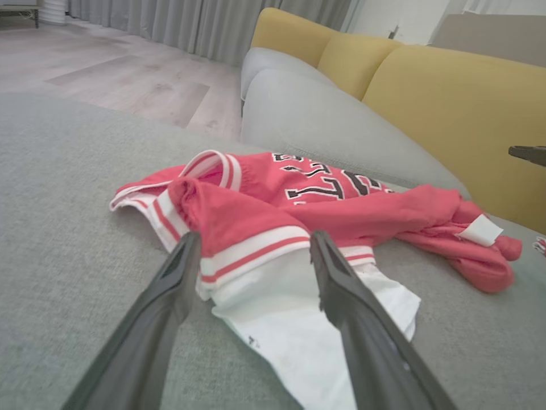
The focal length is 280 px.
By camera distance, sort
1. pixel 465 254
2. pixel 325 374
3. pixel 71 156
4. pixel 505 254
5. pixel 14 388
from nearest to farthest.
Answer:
1. pixel 14 388
2. pixel 325 374
3. pixel 71 156
4. pixel 465 254
5. pixel 505 254

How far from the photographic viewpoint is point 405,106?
118.5 centimetres

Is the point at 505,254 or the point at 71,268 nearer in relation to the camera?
the point at 71,268

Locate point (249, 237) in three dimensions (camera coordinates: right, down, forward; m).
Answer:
(-0.013, 0.019, 0.160)

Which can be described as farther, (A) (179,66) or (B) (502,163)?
(A) (179,66)

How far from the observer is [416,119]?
1.096 m

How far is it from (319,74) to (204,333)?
1.952m

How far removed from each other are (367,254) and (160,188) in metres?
0.162

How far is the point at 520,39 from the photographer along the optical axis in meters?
1.114

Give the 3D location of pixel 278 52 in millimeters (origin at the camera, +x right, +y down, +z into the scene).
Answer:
(47, -1276, 2372)

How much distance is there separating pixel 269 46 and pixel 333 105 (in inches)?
77.21

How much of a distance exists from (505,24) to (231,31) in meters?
2.755

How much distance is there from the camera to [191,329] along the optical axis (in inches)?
5.65

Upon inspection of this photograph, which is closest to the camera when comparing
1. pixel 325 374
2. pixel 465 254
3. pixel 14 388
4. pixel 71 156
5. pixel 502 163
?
pixel 14 388

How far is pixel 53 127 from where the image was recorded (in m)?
0.268

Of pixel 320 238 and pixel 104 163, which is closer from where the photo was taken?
pixel 320 238

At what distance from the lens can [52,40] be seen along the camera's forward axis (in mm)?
1920

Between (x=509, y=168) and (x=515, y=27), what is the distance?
871mm

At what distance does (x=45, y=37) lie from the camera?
1.936 metres

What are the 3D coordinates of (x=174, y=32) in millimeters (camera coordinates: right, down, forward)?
(-1130, -1981, 3143)

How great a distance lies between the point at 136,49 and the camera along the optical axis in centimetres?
252.2

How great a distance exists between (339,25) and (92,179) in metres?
3.740

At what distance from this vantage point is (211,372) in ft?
0.430
